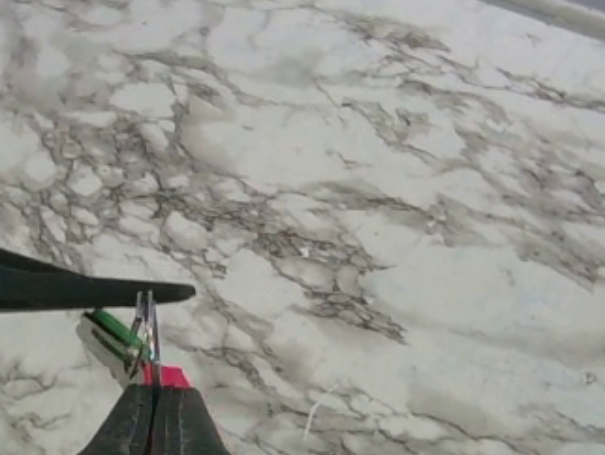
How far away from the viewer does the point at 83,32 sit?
2.154ft

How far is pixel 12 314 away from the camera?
0.462m

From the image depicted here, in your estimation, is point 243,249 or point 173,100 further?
point 173,100

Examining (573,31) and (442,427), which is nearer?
(442,427)

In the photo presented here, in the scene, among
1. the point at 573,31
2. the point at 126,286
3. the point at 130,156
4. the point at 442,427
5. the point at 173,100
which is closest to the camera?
the point at 126,286

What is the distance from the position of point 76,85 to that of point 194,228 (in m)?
0.191

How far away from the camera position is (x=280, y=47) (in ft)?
2.087

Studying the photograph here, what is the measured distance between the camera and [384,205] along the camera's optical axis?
52.3 cm

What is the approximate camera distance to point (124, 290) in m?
0.162

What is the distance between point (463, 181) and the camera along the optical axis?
1.765 feet

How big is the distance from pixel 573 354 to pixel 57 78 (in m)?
0.447

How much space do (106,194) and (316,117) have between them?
170 millimetres

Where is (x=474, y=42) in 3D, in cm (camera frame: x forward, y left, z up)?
(63.6, -13.5, 14.6)

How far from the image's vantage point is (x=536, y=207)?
1.714 feet

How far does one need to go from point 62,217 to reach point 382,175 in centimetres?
22.9

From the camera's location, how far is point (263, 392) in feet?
1.409

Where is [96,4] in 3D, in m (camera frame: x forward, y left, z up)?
(0.683, 0.189, 0.204)

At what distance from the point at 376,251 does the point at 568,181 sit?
14.4 cm

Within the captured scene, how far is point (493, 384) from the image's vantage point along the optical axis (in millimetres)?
435

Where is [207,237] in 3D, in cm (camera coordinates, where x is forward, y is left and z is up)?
(50.4, 6.5, -0.7)

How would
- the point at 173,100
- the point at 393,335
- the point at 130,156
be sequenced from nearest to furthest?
the point at 393,335 → the point at 130,156 → the point at 173,100

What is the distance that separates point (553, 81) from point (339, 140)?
17.2 cm
